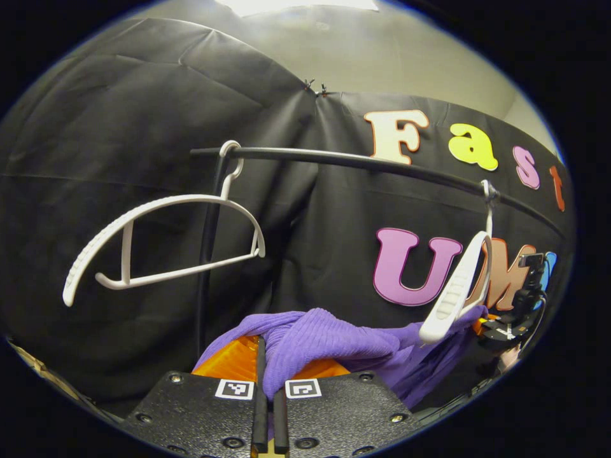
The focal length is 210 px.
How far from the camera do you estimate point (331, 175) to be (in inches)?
30.04

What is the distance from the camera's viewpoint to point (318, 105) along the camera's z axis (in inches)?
33.68

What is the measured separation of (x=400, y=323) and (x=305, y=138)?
86.7 cm

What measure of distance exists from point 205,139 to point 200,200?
1.129ft

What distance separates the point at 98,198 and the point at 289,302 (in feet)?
2.39

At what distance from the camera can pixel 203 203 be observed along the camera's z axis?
0.45 m

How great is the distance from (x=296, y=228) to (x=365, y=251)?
276 millimetres

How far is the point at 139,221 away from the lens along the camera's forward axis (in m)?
0.32

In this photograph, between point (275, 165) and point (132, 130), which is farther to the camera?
point (275, 165)

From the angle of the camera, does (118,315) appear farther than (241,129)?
No

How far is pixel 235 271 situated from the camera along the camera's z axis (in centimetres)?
58.7

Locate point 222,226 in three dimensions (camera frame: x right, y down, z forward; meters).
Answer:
(-0.218, -0.009, 0.505)

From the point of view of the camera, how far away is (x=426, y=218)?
22.93 inches

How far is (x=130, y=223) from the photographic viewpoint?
4.15 inches

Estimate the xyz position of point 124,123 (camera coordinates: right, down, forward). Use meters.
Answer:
(-0.348, -0.254, 0.230)

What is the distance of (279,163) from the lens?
65.0 centimetres

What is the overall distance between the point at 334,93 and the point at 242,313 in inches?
48.10

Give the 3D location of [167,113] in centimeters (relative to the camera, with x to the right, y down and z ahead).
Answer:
(-29.5, -30.5, 30.9)

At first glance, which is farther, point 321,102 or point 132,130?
point 321,102

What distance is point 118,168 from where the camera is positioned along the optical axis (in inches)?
9.87

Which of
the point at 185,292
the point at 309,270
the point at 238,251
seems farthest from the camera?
the point at 309,270

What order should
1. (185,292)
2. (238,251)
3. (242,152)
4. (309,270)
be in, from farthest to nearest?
(309,270) > (238,251) > (185,292) > (242,152)

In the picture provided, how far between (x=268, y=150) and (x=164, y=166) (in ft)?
0.91
